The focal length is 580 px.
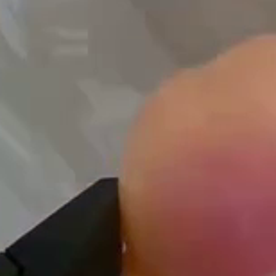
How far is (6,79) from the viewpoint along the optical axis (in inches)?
6.11

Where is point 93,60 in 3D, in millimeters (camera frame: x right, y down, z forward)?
(-11, -20, 151)

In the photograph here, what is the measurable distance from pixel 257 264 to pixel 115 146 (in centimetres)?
7.7

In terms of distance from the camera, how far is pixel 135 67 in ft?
0.49

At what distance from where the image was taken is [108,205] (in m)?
0.09

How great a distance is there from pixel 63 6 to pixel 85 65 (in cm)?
1.6

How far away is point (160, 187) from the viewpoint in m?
0.10

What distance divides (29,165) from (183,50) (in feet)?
0.18

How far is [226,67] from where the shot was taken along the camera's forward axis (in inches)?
3.96

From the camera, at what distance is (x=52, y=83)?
0.15 m

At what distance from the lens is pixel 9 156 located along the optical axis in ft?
0.54

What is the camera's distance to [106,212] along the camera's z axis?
0.09 meters

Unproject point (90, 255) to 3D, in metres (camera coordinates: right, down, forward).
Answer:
(-0.006, 0.016, 0.081)

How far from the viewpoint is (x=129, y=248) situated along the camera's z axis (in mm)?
98

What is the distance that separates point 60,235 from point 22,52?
0.262 ft

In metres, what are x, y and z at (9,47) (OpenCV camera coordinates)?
(-0.032, -0.023, 0.151)
